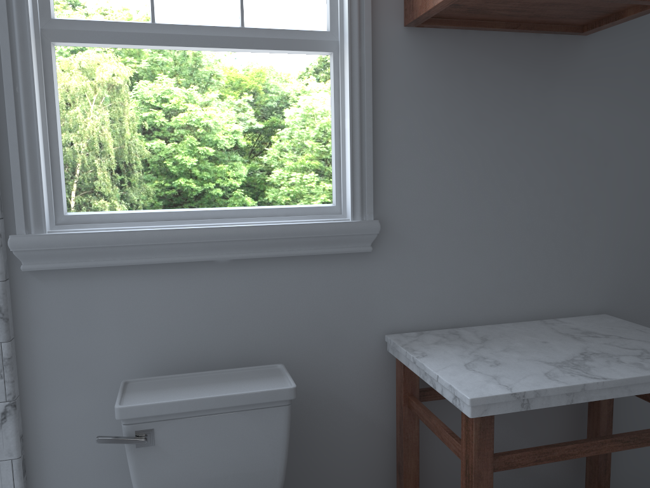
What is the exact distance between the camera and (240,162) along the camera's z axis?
13831mm

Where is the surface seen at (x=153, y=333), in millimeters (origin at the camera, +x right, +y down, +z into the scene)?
(-490, 256, 1614)

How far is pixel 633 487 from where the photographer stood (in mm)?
2124

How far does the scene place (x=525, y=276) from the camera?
190cm

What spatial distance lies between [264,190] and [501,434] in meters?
12.3

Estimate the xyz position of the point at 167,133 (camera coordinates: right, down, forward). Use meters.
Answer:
(-3.78, -2.66, 13.53)

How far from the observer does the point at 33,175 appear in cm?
147

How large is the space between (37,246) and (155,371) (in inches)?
18.6

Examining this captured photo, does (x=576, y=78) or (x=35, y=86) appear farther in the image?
(x=576, y=78)

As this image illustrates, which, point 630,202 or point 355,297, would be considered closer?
point 355,297

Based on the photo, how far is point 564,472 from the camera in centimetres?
204

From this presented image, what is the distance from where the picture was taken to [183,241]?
156 cm

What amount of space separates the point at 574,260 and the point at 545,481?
801mm

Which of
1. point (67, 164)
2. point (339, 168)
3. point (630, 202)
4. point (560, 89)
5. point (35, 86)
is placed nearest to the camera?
point (35, 86)

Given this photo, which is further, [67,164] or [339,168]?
[67,164]

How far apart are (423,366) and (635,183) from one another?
1.09 m

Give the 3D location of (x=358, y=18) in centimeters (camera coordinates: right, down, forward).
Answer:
(10, -66, 164)

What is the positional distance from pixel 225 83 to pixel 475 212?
12936 millimetres

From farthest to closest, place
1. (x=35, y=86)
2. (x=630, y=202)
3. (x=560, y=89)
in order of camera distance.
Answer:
1. (x=630, y=202)
2. (x=560, y=89)
3. (x=35, y=86)

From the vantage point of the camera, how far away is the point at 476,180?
182cm

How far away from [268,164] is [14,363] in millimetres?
12599

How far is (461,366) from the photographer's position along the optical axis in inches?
58.2

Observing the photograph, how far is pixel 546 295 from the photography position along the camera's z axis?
1934mm
